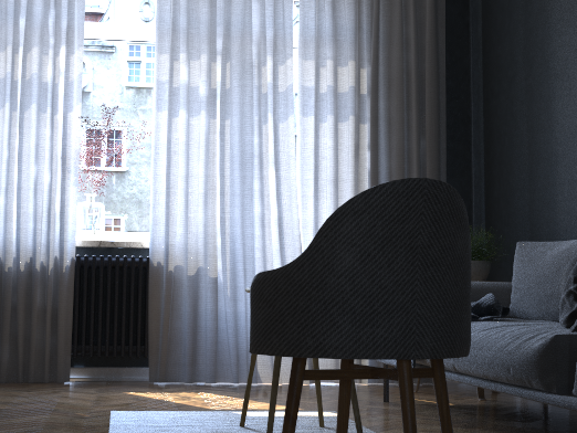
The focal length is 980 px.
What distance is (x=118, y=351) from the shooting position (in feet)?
19.0

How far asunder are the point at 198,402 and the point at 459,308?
7.87ft

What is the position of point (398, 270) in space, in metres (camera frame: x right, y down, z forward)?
(0.28, 0.13, 2.48)

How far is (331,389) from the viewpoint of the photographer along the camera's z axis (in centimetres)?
557

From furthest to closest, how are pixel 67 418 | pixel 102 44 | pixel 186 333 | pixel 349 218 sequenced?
1. pixel 102 44
2. pixel 186 333
3. pixel 67 418
4. pixel 349 218

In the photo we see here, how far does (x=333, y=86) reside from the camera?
608 cm

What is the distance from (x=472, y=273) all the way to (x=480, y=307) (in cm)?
98

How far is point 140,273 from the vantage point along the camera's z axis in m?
5.81

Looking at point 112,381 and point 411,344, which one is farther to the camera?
point 112,381

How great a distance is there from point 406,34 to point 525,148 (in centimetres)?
115

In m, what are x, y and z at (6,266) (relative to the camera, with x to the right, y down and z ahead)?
(-1.64, 0.29, 5.62)

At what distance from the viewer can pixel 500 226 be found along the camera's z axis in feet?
19.4

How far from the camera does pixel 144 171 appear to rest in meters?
6.23

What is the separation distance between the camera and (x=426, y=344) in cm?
251

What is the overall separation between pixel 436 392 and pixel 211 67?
355 cm

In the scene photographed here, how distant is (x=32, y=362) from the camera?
5.60 metres

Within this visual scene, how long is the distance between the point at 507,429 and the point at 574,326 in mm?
979

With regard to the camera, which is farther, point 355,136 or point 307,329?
point 355,136

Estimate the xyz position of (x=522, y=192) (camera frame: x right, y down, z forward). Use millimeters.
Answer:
(1316, -136, 5600)

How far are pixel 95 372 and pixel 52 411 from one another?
5.24 feet

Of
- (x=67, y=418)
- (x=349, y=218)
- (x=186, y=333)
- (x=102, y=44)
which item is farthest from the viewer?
(x=102, y=44)

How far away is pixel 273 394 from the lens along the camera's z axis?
3.24 meters
